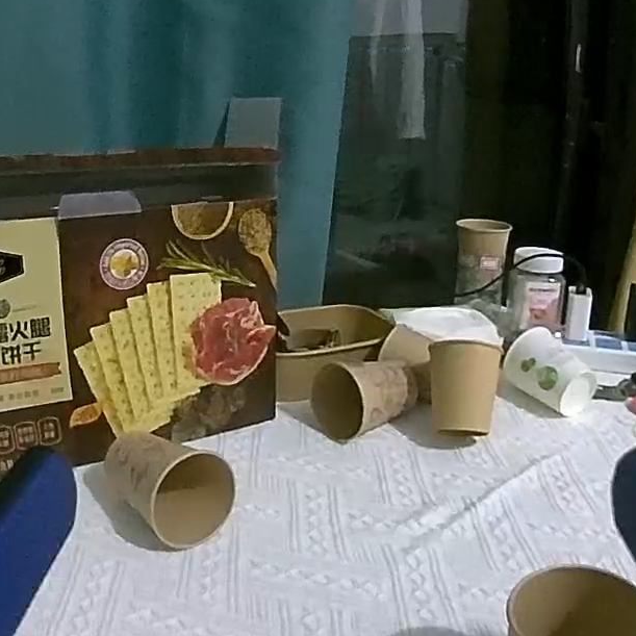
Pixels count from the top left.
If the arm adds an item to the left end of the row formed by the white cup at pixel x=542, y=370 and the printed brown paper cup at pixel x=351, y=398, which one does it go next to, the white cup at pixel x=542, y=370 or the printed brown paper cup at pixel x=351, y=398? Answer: the printed brown paper cup
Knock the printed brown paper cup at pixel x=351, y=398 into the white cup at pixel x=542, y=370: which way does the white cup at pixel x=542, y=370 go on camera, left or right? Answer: right
